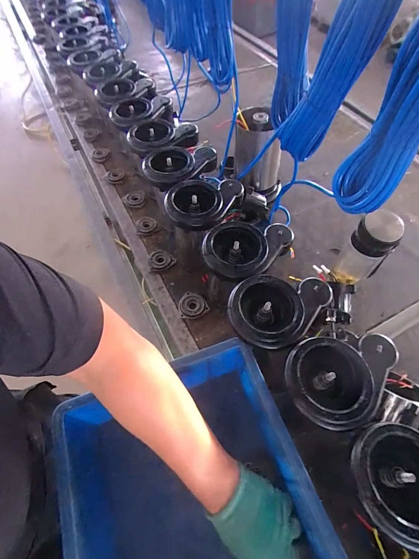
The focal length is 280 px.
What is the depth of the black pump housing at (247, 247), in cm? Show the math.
Edge pixels: (202, 241), (291, 247)
Real size ≈ 16.2 cm
Size in pixels = √((291 - 202)² + (247 - 241)²) = 89 px
Depth = focal length · real size / size in pixels = 280 · 16.2 / 89 = 51.0 cm
